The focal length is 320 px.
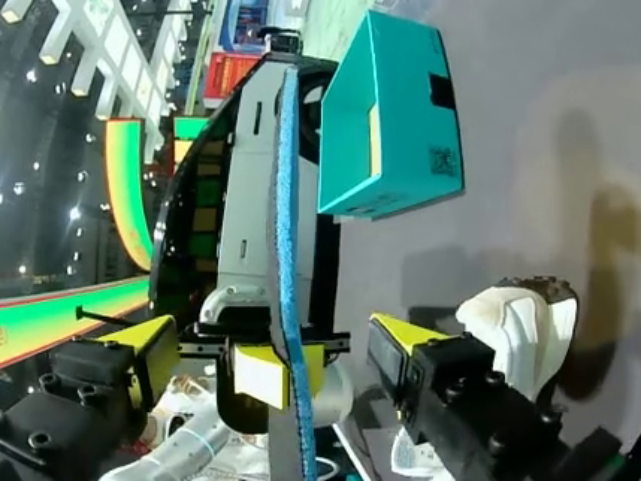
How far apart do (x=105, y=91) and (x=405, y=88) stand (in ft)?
26.149

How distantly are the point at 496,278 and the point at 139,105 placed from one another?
8502 mm

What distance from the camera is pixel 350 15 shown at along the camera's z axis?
3185mm

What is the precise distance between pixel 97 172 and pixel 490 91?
26.191 feet

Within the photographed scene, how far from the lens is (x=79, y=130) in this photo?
5.216 metres

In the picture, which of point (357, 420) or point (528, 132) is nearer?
point (528, 132)

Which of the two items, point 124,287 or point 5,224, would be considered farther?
point 124,287

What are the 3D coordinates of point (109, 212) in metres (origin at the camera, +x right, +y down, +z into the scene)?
(-5.049, -0.572, 6.421)

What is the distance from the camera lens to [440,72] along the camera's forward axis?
1.433 feet

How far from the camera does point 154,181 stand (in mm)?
6453

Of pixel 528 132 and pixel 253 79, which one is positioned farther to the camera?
pixel 253 79

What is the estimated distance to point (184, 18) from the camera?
248.18 inches

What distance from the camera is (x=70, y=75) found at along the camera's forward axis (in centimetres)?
450.8

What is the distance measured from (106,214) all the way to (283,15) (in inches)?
248.32

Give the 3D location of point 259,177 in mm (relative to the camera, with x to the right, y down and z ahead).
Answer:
(-525, -548, 2662)

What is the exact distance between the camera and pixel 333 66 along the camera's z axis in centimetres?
296.7

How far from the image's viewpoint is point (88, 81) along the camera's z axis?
4839mm

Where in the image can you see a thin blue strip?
(289, 296)
